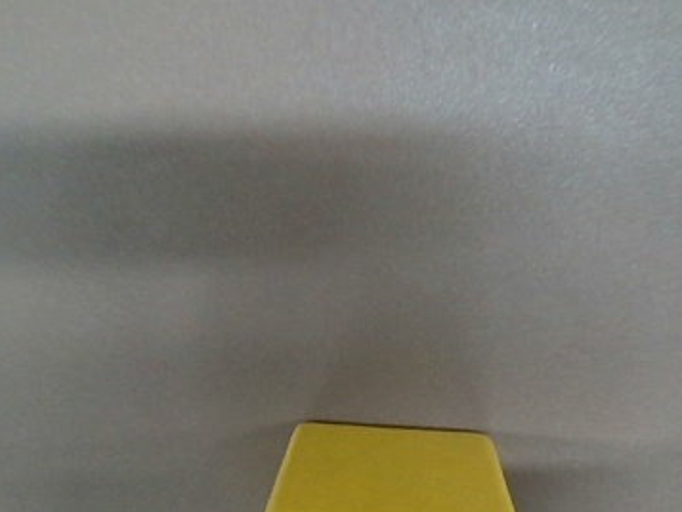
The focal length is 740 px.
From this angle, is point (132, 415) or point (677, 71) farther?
point (132, 415)

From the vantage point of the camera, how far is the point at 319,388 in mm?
182

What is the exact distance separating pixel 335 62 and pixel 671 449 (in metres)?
0.125

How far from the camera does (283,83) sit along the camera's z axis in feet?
0.558

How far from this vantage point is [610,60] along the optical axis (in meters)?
0.163

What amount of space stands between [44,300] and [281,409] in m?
0.063

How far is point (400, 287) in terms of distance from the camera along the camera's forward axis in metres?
0.176

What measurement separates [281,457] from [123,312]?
0.174 ft

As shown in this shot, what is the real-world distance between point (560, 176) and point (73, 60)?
0.113 metres

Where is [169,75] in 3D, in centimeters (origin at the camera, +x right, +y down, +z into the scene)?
(-3.8, -4.0, 17.2)

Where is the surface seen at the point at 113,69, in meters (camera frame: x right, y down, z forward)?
(-0.051, -0.041, 0.173)

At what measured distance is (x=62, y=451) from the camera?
0.190 meters

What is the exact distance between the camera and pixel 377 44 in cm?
16.7

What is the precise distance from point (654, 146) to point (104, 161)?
12.6 centimetres

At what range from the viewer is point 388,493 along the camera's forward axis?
0.151 metres

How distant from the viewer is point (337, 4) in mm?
166

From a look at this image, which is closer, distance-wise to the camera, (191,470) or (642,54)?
(642,54)

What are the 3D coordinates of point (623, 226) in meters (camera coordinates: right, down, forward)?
(0.066, -0.007, 0.169)

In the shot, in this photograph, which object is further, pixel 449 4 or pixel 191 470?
pixel 191 470

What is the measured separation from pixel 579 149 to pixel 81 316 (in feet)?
0.409

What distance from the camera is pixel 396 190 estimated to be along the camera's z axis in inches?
6.77
